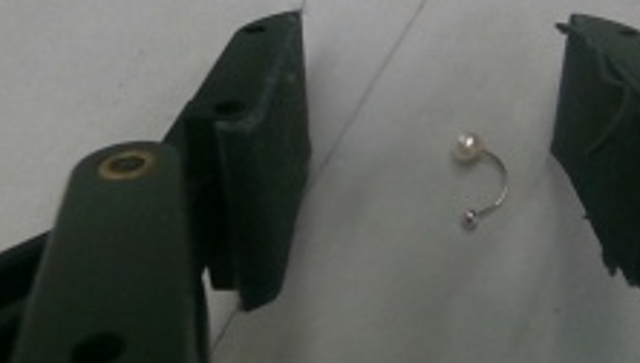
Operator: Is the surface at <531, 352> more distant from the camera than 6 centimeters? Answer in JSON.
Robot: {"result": true}
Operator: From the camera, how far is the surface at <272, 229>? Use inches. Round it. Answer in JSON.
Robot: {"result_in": 3}
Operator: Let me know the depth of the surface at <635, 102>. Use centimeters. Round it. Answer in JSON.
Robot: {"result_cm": 7}
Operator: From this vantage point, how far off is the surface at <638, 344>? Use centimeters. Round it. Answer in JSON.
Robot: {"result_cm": 10}
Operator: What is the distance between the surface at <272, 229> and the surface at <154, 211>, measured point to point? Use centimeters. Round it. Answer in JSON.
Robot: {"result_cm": 2}
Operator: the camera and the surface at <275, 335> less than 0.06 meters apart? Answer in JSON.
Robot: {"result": false}
